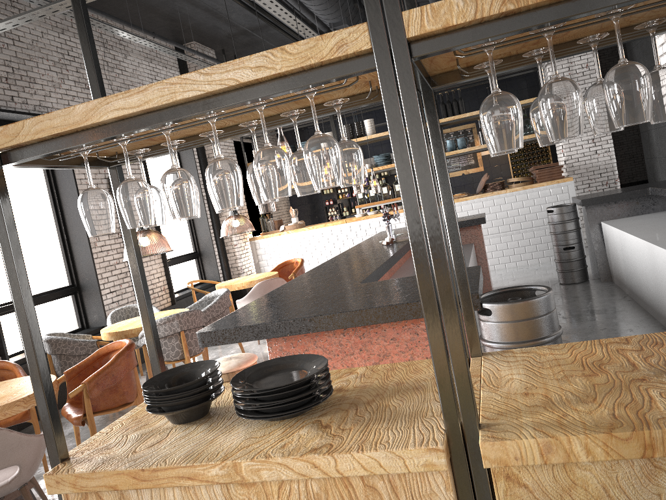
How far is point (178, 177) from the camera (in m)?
1.93
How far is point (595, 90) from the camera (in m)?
1.56
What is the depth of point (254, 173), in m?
1.85
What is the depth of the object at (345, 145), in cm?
181.8
